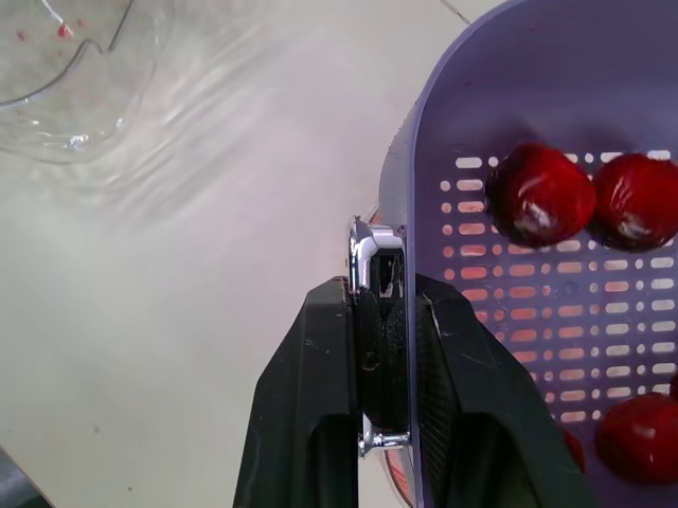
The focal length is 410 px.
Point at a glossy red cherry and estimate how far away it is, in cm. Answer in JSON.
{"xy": [637, 436], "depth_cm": 12.6}
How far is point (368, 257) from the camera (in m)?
0.078
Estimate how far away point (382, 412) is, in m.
0.075
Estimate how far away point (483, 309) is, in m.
0.136
